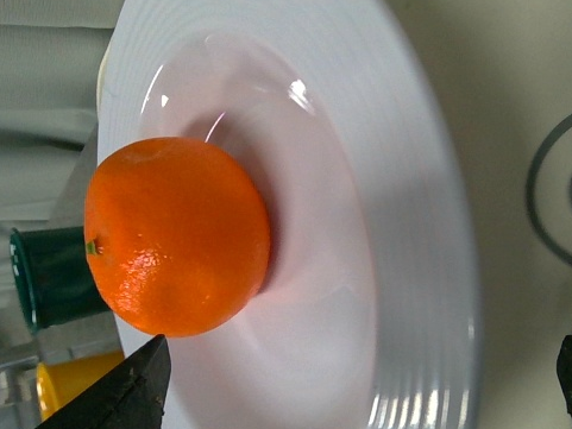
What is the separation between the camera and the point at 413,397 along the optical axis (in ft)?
0.34

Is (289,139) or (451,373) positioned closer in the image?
(451,373)

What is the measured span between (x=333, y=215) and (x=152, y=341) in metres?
0.08

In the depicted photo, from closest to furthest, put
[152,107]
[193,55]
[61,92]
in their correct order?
[193,55], [152,107], [61,92]

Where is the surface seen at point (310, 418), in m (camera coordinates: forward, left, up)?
(0.165, -0.009, -0.073)

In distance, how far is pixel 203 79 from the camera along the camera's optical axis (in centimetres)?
19.7

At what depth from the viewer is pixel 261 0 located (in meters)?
0.14

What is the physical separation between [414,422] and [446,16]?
9.7 cm

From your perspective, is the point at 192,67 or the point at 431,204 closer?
the point at 431,204

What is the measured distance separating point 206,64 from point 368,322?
117mm

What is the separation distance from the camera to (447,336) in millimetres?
95

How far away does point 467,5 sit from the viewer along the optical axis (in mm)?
110

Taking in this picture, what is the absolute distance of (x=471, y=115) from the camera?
11.2 centimetres

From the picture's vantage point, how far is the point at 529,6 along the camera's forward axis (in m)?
0.10

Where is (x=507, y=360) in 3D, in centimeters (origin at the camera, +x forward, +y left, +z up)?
(11.0, -5.4, -3.6)

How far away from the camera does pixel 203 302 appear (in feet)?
0.54

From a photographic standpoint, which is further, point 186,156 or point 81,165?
point 81,165

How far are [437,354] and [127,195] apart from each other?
0.366ft

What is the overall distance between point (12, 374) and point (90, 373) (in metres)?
0.57

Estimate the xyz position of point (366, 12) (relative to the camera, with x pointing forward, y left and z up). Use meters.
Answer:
(0.104, -0.018, 0.044)

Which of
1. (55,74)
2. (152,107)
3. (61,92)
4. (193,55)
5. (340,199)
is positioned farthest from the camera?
(61,92)

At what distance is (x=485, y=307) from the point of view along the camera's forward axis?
114mm

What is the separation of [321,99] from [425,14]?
0.03 meters
